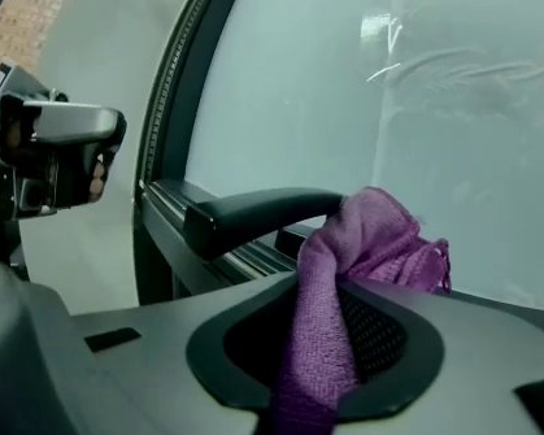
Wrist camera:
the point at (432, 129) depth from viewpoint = 11 centimeters.
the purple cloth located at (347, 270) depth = 11 centimeters.
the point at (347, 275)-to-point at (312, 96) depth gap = 9 centimeters.
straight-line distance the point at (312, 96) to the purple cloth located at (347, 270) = 19 centimeters.
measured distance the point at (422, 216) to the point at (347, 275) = 9 centimeters.
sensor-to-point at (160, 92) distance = 34 centimeters.
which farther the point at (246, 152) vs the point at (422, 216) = The point at (246, 152).
